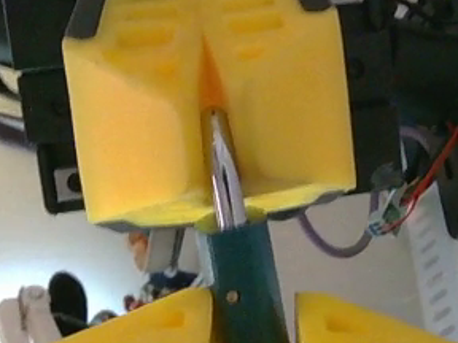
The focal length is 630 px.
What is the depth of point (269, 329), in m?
0.082
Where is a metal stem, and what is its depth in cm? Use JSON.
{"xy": [221, 170], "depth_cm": 8.8}
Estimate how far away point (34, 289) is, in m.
0.898
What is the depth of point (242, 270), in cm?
8.3
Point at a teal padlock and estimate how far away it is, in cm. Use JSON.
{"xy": [252, 297], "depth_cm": 8.2}
